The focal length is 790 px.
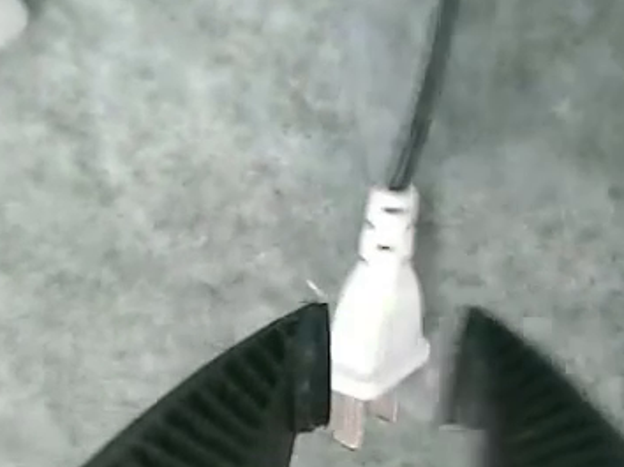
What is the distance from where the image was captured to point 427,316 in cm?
16.5

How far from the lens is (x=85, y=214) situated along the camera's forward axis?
0.535 feet

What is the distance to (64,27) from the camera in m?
0.146

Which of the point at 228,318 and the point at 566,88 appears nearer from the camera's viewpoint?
the point at 566,88

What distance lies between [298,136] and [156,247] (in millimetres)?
38

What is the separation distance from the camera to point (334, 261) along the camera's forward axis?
0.162 metres

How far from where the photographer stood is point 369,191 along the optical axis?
15.3 centimetres

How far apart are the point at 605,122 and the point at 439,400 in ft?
0.234

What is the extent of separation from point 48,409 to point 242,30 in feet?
0.325

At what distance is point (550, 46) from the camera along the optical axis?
0.136m

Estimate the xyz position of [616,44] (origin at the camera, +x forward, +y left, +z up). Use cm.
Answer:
(13.5, -5.3, 3.3)

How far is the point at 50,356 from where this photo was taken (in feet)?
0.591

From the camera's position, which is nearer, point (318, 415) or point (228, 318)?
point (318, 415)

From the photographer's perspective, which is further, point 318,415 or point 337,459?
point 337,459

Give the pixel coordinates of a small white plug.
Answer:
(379, 312)

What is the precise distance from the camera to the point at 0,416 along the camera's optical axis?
0.622ft

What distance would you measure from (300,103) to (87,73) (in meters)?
0.039

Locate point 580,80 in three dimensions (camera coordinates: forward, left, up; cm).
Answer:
(13.8, -4.8, 2.8)
